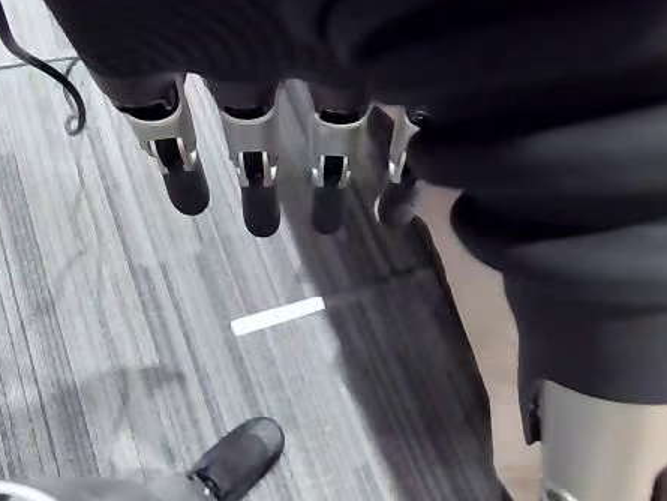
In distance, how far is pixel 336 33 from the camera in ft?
0.214

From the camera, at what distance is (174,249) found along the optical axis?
645 mm

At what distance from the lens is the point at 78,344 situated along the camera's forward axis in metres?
0.574

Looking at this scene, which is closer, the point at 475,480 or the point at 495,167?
the point at 495,167

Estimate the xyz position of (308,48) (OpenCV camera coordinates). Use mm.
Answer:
(-4, -31, 74)

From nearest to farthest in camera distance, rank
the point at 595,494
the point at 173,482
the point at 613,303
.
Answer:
the point at 613,303, the point at 595,494, the point at 173,482

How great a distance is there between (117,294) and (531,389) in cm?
61.6

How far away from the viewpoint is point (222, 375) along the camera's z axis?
58.6cm

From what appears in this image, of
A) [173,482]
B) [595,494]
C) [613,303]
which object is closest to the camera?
[613,303]

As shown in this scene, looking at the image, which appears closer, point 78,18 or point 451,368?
point 78,18

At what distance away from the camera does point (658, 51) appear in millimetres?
44

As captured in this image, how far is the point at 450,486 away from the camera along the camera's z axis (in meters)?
0.582

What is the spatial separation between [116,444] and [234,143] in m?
0.506

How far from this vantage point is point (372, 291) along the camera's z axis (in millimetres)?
669

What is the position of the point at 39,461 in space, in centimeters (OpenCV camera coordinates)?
(-33.4, 24.0, 51.4)

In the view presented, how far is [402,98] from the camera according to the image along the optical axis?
6.7cm

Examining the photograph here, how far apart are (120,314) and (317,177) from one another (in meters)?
0.512

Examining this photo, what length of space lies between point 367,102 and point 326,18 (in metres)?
0.079

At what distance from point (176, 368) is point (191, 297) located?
0.096 metres

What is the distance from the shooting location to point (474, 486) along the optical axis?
1.936 feet

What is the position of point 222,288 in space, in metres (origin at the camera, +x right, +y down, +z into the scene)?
(-0.153, 0.054, 0.633)

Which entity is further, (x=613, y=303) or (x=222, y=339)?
(x=222, y=339)

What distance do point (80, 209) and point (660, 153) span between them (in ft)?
2.329
